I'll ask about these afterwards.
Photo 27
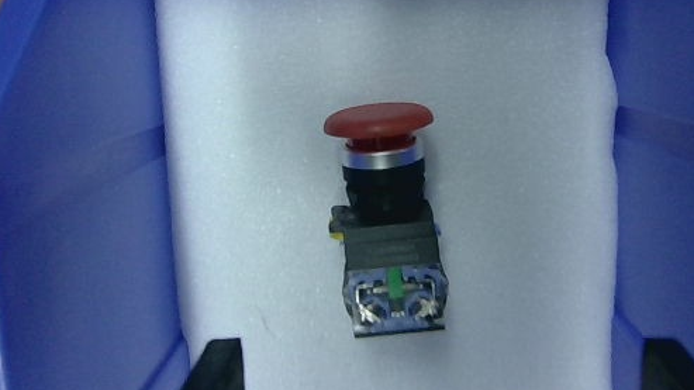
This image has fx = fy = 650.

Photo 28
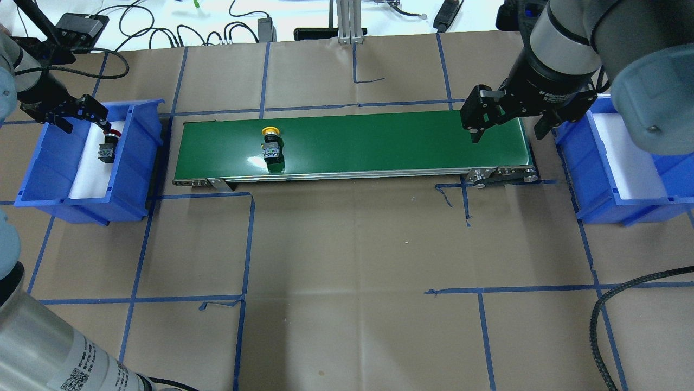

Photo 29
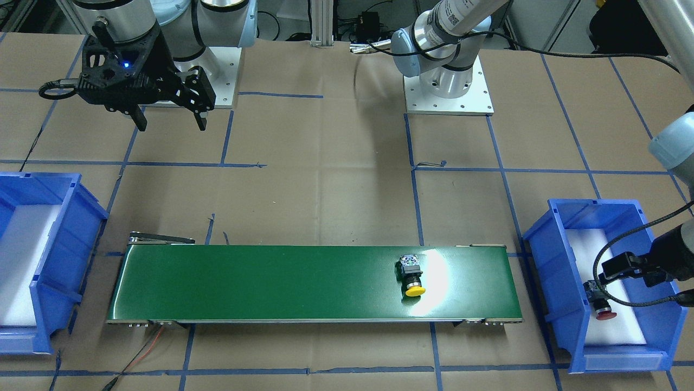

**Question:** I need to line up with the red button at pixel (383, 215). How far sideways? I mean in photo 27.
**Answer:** 18 mm to the left

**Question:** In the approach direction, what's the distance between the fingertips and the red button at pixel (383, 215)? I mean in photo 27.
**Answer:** 72 mm

